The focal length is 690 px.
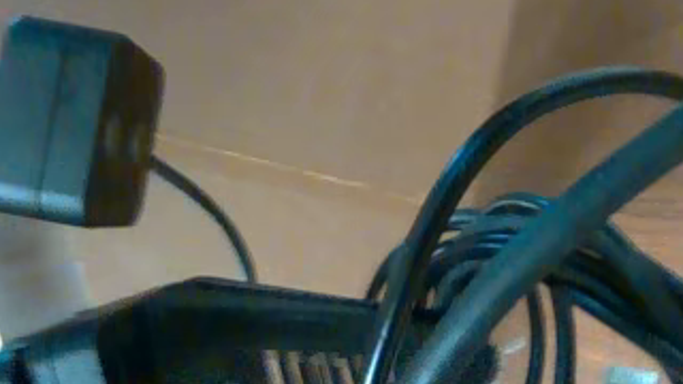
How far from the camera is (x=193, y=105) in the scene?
32.38 inches

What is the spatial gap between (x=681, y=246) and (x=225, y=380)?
15.06 inches

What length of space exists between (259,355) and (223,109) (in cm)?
69.7

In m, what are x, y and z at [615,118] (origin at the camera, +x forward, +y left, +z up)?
(0.566, -0.228, 0.061)

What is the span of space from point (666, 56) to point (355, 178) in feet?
1.364

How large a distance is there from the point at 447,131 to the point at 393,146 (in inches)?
2.81

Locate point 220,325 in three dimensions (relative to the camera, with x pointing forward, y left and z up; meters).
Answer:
(0.152, 0.026, -0.029)

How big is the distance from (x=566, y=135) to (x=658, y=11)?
0.475 ft

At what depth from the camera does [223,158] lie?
82.6cm

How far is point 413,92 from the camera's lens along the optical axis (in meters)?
0.865

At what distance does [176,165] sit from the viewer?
81.7 centimetres

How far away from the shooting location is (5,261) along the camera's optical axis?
16.1 cm

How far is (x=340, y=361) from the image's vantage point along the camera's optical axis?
0.167m

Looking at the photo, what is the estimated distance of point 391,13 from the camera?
0.865m

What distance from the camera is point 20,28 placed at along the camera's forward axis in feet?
0.503

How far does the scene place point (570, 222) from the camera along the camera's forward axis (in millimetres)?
82

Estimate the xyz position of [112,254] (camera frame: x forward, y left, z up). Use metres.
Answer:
(0.798, 0.260, -0.072)
